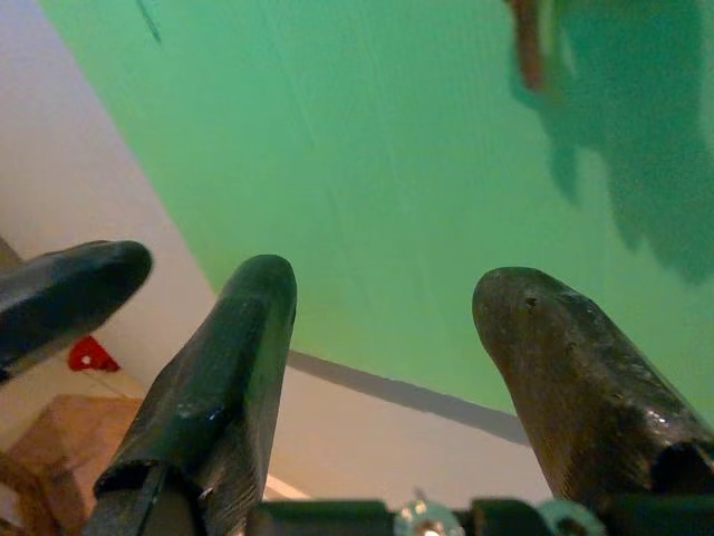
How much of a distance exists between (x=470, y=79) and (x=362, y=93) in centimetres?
4.6

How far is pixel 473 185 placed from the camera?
18.3 centimetres

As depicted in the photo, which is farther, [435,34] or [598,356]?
[435,34]

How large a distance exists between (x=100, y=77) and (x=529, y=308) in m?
0.311

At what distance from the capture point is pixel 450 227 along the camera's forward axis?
0.202m

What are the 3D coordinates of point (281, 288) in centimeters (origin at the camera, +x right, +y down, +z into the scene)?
(-1.4, 0.5, 8.8)

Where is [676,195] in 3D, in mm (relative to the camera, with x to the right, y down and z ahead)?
(102, -21, 143)

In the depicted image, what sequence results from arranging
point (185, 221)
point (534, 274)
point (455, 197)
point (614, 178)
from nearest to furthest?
1. point (534, 274)
2. point (614, 178)
3. point (455, 197)
4. point (185, 221)

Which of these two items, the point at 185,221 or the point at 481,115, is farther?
the point at 185,221

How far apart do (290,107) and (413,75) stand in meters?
0.065

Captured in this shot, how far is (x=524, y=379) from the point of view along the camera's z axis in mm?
83

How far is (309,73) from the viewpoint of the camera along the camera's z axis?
0.633 feet

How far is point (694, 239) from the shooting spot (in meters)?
0.147

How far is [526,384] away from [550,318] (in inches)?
0.63

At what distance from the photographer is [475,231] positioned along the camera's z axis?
0.643 feet

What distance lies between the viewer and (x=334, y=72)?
186mm

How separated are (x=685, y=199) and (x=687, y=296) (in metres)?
0.037

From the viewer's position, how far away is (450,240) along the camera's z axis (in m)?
0.206

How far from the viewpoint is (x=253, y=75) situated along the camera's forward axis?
0.210 m

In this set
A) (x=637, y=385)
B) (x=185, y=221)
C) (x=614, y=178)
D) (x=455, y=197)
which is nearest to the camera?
(x=637, y=385)

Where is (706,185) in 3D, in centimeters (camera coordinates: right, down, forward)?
(10.6, -2.3, 13.7)

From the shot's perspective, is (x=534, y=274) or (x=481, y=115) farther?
(x=481, y=115)
